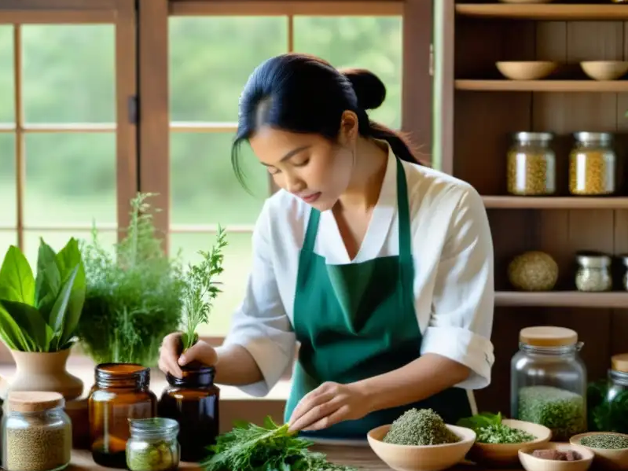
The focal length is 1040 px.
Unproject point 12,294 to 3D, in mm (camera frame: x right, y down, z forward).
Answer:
(-695, 136, 2402)

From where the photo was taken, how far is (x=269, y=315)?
2598 mm

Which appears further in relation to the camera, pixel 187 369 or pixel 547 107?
pixel 547 107

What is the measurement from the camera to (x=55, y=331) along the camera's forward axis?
2.38 m

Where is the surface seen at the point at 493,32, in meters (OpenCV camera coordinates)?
(0.57, -0.64, 3.30)

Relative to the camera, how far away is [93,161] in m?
4.20

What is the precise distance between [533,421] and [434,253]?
1.57ft

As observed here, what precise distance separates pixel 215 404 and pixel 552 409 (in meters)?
0.80

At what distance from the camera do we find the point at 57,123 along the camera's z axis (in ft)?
11.6

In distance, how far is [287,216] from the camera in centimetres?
254

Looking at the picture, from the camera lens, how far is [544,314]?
338 cm

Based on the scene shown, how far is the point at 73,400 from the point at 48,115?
1518mm

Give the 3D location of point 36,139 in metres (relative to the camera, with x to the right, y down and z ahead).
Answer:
(-1.20, -0.42, 4.51)

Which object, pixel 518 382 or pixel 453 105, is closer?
pixel 518 382

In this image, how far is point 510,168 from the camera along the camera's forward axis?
3.22 metres

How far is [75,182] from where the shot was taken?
406 centimetres

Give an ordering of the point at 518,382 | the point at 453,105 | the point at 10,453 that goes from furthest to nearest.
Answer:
the point at 453,105
the point at 518,382
the point at 10,453

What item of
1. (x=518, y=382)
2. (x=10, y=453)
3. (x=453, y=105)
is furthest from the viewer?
(x=453, y=105)

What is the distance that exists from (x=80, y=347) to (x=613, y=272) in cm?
168

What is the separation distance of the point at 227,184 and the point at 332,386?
1831 mm

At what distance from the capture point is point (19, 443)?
7.05ft

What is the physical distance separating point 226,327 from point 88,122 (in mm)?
866

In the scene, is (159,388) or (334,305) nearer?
(334,305)
